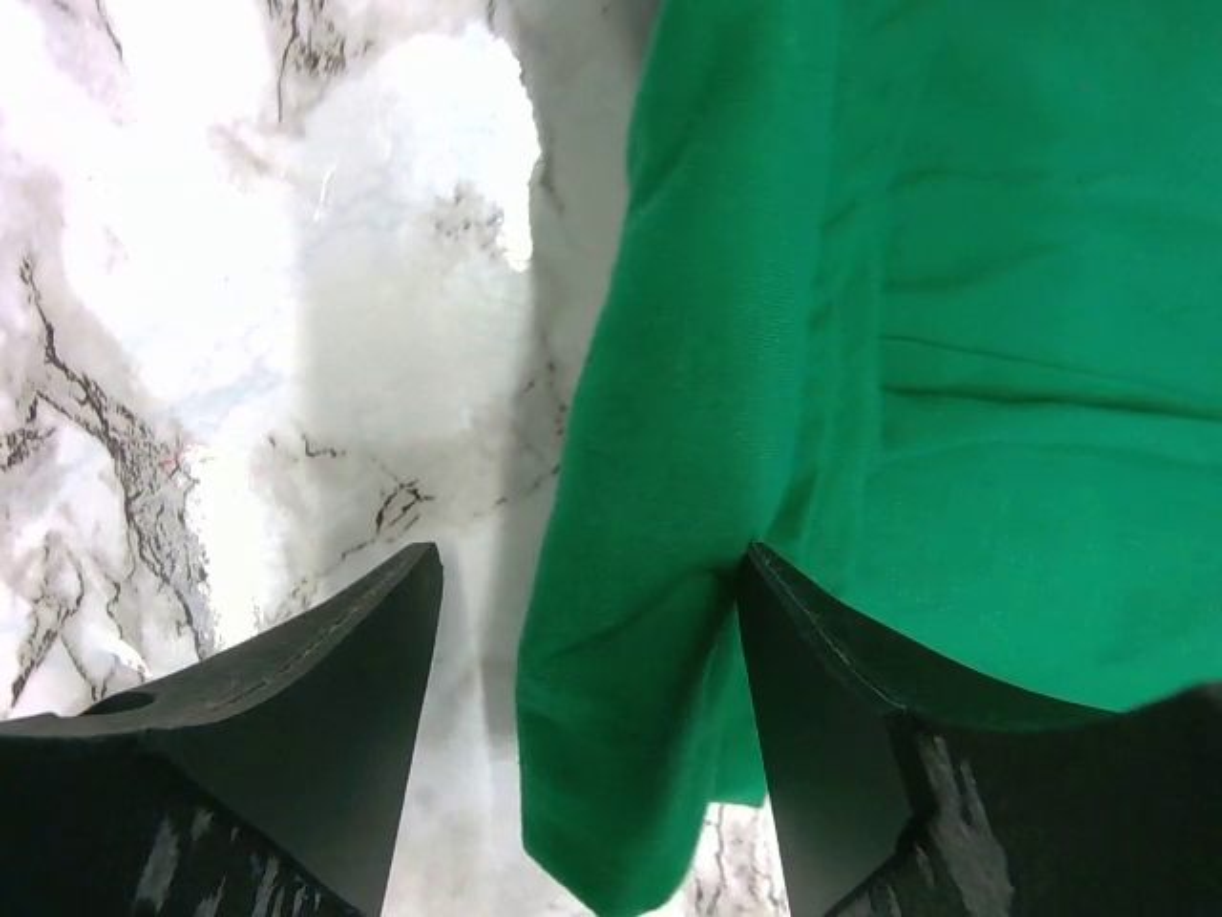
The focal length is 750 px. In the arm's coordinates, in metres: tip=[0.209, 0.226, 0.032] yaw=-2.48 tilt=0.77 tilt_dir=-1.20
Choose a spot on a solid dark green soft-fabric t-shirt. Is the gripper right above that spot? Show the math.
Solid dark green soft-fabric t-shirt: at (905, 348)
Spot straight below the gripper: (585, 561)
Gap right in the image ≈ 0.080 m
Gap up in the image ≈ 0.041 m
Image right, in the arm's axes = (cos(yaw), sin(yaw)) = (cos(-2.48), sin(-2.48)) = (-0.789, -0.614)
Image up, in the arm's axes = (-sin(yaw), cos(yaw)) = (0.614, -0.789)
Move = gap right × image right + gap up × image up = 0.080 × (-0.789, -0.614) + 0.041 × (0.614, -0.789) = (-0.038, -0.081) m
Goal = tip + move = (0.209, 0.226) + (-0.038, -0.081) = (0.171, 0.145) m
Distance to move = √((-0.038)² + (-0.081)²) = 0.089 m
Lined up (within 0.02 m)? 0.089 ≥ 0.02, so no
